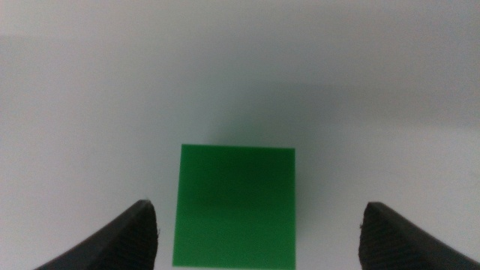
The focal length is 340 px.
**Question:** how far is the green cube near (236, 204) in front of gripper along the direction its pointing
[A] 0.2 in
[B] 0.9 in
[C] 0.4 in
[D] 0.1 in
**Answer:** B

